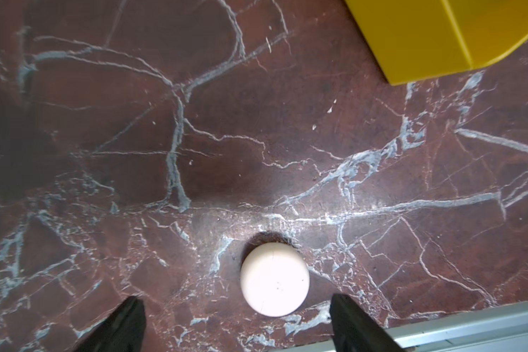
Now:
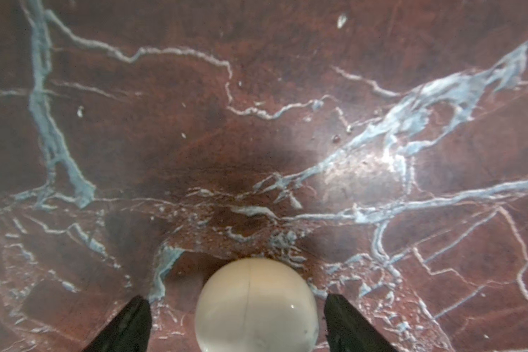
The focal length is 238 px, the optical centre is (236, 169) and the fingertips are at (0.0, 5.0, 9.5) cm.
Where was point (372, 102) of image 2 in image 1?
[330, 161]
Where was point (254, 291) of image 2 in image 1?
[276, 262]
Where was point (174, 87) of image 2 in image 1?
[237, 152]
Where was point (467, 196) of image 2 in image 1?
[383, 210]
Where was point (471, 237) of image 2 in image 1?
[389, 233]
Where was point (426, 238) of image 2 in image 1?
[365, 234]
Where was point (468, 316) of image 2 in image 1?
[397, 286]
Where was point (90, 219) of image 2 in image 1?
[184, 219]
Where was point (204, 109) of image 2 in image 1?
[251, 163]
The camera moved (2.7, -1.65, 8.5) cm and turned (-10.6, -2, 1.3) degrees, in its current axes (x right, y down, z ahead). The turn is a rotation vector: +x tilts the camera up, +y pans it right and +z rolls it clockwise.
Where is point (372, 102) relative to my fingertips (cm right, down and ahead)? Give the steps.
Same point in image 1: (330, 161)
Lens distortion: small
Without the rotation = (330, 161) rotated by (10.6, 2, -1.3) degrees = (342, 113)
Parallax in x = 342 − 372 = -30 px
Pixels from centre = 342 − 236 = 106 px
Depth = (focal length × move right − pixels from centre × move ahead) / parallax = (238 × 2.7 − 106 × 8.5) / (-30) = (642.6 − 901) / (-30) = -258.4 / (-30) = 8.6 cm
Right of the camera = (x − centre x) × depth / focal length = (372 − 236) × 8.6 / 238 = 4.9 cm
Down from the camera = (y − centre y) × depth / focal length = (102 − 169) × 8.6 / 238 = -2.4 cm
From the fingertips = (right, down, depth) − fingertips = (4.9, -2.4, 8.6) − (0.0, 5.0, 9.5) = (4.9, -7.4, -0.9) cm
Between the fingers? no
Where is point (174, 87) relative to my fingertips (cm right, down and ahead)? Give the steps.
Same point in image 1: (237, 152)
Lens distortion: small
Without the rotation = (237, 152) rotated by (10.6, 2, -1.3) degrees = (245, 106)
Parallax in x = 245 − 174 = 71 px
Pixels from centre = 245 − 236 = 9 px
Depth = (focal length × move right − pixels from centre × move ahead) / parallax = (238 × 2.7 − 9 × 8.5) / 71 = (642.6 − 76.5) / 71 = 566.1 / 71 = 8.0 cm
Right of the camera = (x − centre x) × depth / focal length = (174 − 236) × 8.0 / 238 = -2.1 cm
Down from the camera = (y − centre y) × depth / focal length = (87 − 169) × 8.0 / 238 = -2.8 cm
From the fingertips = (right, down, depth) − fingertips = (-2.1, -2.8, 8.0) − (0.0, 5.0, 9.5) = (-2.1, -7.8, -1.5) cm
Between the fingers? no
